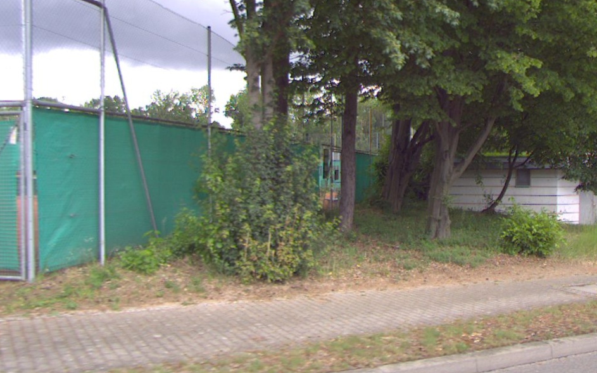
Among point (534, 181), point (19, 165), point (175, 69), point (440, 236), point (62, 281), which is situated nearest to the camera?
point (62, 281)

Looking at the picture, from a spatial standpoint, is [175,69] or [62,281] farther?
[175,69]

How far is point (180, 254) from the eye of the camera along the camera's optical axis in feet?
28.6

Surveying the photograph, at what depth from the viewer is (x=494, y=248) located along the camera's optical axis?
11359 mm

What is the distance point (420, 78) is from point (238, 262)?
378 cm

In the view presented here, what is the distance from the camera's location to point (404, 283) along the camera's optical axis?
8720 millimetres

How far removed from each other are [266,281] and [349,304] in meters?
1.30

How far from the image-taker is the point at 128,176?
10027mm

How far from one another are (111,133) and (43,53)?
1.79 m

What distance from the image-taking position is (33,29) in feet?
25.9

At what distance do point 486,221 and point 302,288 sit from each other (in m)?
9.69

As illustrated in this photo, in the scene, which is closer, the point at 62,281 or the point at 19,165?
the point at 62,281

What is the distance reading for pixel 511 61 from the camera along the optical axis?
28.2 feet

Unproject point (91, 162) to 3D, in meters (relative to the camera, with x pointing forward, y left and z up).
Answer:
(9.06, 2.87, 0.32)

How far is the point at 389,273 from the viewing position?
9066mm

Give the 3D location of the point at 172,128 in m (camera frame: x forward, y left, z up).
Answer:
(11.22, 2.18, 0.99)

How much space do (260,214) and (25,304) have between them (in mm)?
2771

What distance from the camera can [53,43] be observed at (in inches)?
320

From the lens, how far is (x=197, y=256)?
851 centimetres

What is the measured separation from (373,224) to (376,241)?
1.83 meters

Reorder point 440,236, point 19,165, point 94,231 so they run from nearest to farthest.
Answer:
point 19,165
point 94,231
point 440,236

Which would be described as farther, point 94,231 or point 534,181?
point 534,181

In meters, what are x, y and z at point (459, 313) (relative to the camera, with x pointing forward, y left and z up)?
(6.86, -1.82, -1.38)
